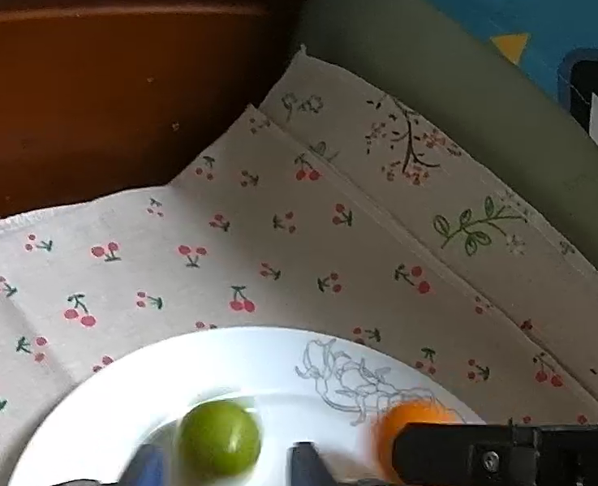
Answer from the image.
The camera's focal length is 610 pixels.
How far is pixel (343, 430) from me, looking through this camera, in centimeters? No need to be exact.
23 cm
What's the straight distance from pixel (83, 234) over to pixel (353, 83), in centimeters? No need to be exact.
16 cm
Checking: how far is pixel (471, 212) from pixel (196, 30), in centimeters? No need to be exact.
16 cm
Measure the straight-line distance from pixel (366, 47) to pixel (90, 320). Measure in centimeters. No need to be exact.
20 cm
